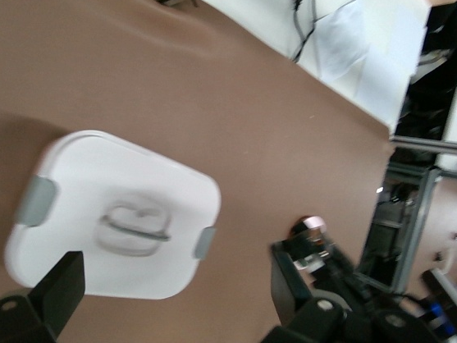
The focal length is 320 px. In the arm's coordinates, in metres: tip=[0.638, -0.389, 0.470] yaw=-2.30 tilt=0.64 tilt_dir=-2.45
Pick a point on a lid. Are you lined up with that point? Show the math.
Lid: at (98, 196)
Where the gripper would land if it went straight down: (45, 165)
Error right in the image ≈ 0.066 m
Error up in the image ≈ -0.058 m
Image right, in the arm's axes = (cos(yaw), sin(yaw)) = (cos(-2.30), sin(-2.30)) = (-0.666, -0.746)
Image up, in the arm's axes = (-sin(yaw), cos(yaw)) = (0.746, -0.666)
Move = error right × image right + error up × image up = 0.066 × (-0.666, -0.746) + (-0.058) × (0.746, -0.666) = (-0.087, -0.011) m
Goal = tip + move = (0.638, -0.389) + (-0.087, -0.011) = (0.551, -0.400) m
Distance to move = √((-0.087)² + (-0.011)²) = 0.088 m
Lined up (within 0.02 m)? 0.088 ≥ 0.02, so no
